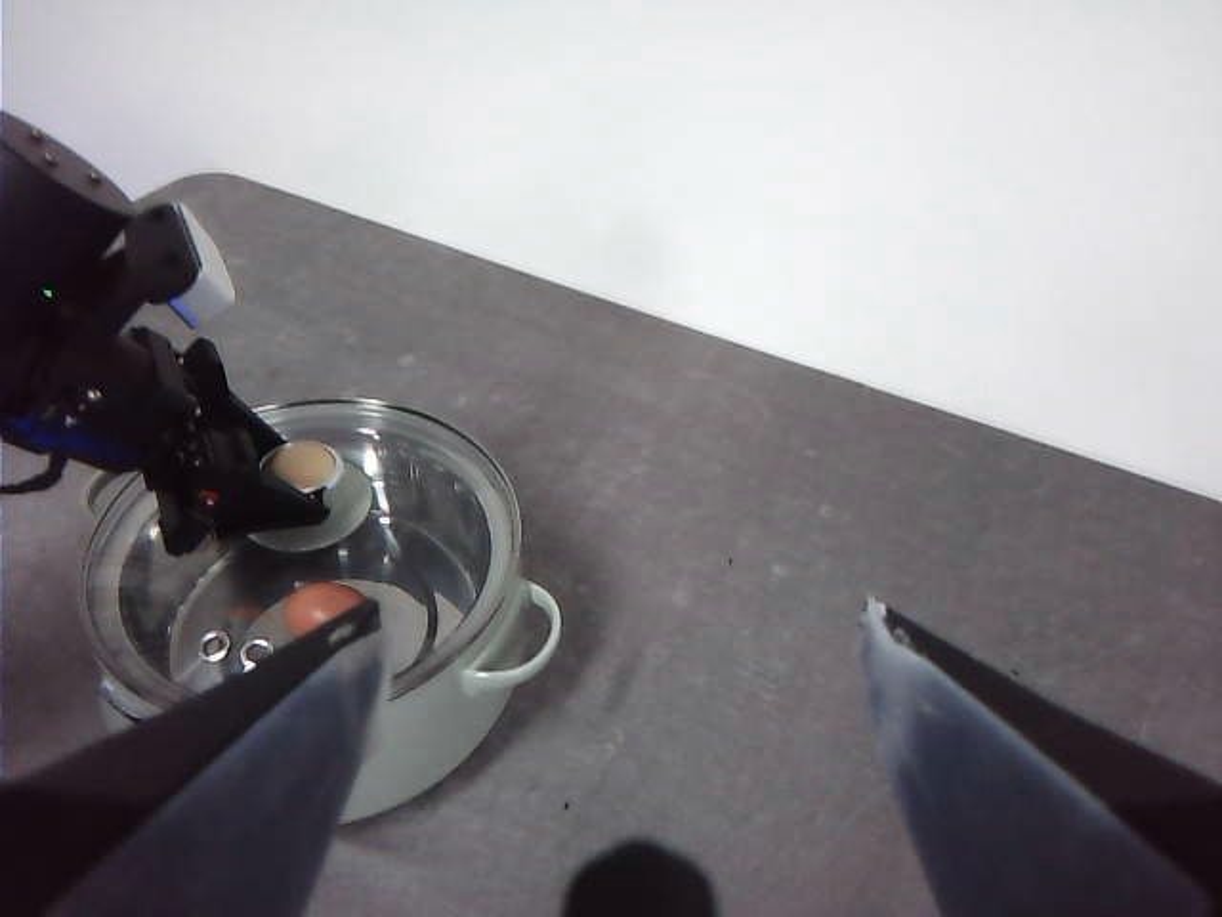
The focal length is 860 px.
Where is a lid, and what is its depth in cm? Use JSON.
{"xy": [176, 625], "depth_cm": 53.1}
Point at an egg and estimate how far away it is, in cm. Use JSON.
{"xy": [316, 602], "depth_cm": 55.9}
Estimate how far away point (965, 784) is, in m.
0.099
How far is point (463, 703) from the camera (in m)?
0.476
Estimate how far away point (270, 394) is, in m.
0.774
